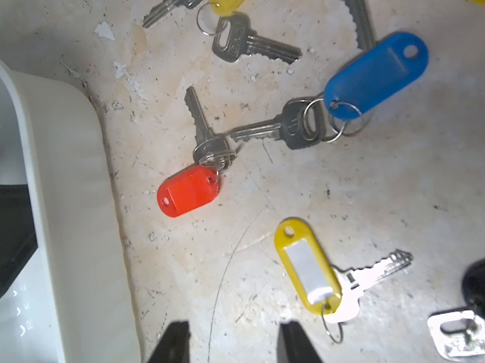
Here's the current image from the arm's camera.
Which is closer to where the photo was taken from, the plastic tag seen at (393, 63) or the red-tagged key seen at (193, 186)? The plastic tag is the nearer one.
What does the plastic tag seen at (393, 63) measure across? 2.1 cm wide.
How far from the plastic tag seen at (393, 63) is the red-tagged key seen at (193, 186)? Close to 12.2 cm.
